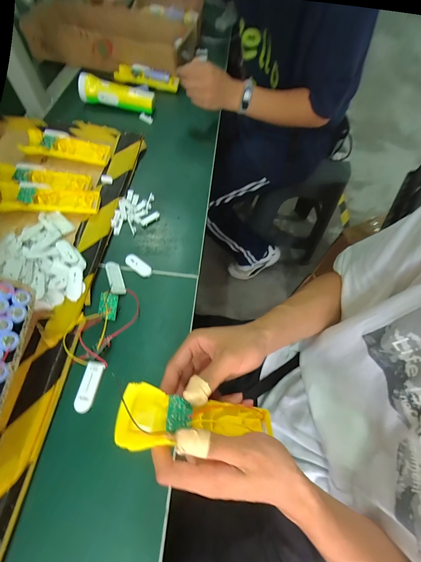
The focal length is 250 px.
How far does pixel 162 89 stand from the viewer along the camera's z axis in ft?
2.135

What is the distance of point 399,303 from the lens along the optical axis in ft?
0.917

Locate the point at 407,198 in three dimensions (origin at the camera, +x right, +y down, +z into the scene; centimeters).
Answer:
(48.5, -20.3, 62.5)

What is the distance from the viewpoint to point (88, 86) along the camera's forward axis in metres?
0.579

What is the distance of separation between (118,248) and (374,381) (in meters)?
0.419

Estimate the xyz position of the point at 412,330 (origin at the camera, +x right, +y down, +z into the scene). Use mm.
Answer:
(211, 52, 265)

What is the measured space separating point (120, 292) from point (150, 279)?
0.158 ft

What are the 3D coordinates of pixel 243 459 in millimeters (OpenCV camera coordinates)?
(28, 150, 214)

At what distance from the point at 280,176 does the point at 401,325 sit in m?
0.773

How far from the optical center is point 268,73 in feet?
2.232

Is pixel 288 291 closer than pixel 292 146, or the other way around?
pixel 292 146

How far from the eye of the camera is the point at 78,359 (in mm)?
332

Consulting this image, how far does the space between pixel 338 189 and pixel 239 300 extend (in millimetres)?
644

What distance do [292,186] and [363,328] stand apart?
0.790 meters

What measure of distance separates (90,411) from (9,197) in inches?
14.20

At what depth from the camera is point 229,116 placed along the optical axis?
2.099 feet

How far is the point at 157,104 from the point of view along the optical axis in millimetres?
607

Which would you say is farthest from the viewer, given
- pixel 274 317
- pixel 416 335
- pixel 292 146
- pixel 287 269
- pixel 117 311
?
pixel 287 269

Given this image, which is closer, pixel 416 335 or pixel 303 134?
pixel 416 335

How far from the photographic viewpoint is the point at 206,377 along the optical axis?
257 mm

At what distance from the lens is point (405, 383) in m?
0.277

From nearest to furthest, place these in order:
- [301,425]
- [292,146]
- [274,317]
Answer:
[274,317]
[301,425]
[292,146]

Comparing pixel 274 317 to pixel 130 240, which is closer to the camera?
pixel 274 317
